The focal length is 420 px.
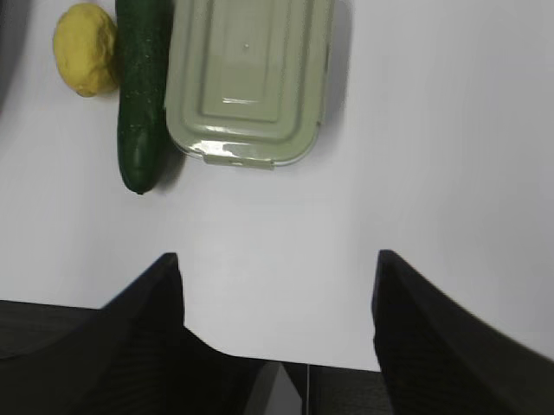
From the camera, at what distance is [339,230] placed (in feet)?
1.046

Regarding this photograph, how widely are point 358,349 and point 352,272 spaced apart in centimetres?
5.6

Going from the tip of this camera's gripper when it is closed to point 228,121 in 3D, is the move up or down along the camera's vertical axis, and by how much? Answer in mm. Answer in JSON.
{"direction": "up", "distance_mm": 70}

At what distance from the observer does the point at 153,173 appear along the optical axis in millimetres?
307

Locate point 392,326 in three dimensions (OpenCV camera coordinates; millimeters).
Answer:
(28, 33, 104)

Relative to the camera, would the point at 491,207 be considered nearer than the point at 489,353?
No

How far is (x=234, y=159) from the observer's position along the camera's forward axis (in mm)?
275

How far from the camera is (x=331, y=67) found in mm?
327

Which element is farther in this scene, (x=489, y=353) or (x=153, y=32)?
(x=153, y=32)

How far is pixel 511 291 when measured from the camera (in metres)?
0.303

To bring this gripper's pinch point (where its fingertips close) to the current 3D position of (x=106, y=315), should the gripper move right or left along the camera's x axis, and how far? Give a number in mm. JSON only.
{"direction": "left", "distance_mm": 33}

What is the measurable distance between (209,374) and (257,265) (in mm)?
92

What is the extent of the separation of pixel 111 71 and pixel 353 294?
0.245 meters

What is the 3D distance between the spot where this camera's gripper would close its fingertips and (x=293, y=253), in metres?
0.202

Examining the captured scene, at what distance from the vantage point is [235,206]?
329 millimetres

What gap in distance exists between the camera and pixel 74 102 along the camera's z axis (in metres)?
0.348

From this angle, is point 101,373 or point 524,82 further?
point 524,82

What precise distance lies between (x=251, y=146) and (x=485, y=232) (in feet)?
0.588

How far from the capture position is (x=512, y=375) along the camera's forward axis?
65 mm

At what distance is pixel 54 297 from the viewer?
0.342 meters

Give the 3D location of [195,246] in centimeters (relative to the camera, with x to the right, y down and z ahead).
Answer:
(-6.5, 4.3, 33.1)

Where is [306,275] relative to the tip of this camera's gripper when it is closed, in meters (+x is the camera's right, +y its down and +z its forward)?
(0.022, 0.038, 0.198)

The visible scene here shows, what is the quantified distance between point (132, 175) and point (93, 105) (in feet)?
0.280

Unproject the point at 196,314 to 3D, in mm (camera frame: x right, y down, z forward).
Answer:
(-64, 94, 328)
